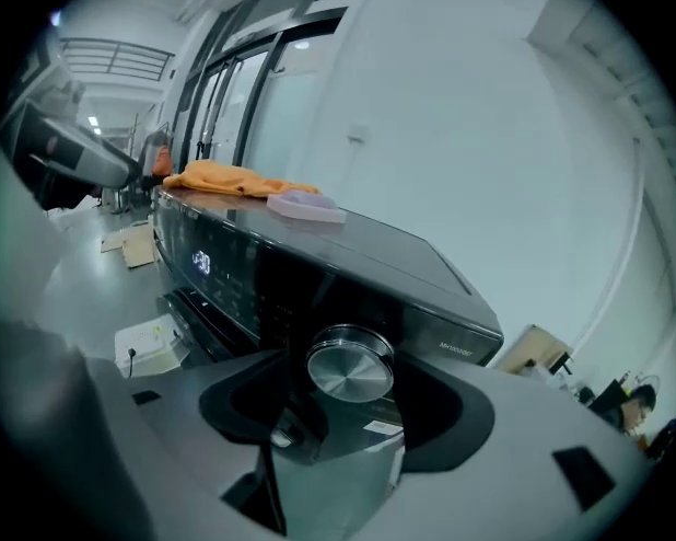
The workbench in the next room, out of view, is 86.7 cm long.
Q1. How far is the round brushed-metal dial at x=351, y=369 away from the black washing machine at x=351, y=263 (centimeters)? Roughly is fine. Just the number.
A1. 7

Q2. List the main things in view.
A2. In view are a black appliance with a round knob and a lit display, an orange cloth, a pale lilac object, a white box-like item, some cardboard, glass doors, and a person at the right edge.

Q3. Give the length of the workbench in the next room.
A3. The workbench in the next room is 86.7 cm long.

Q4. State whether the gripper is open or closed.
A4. It looks open.

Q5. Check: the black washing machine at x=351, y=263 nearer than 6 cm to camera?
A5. no

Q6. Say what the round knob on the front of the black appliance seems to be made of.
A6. The knob seems to be made of brushed metal.

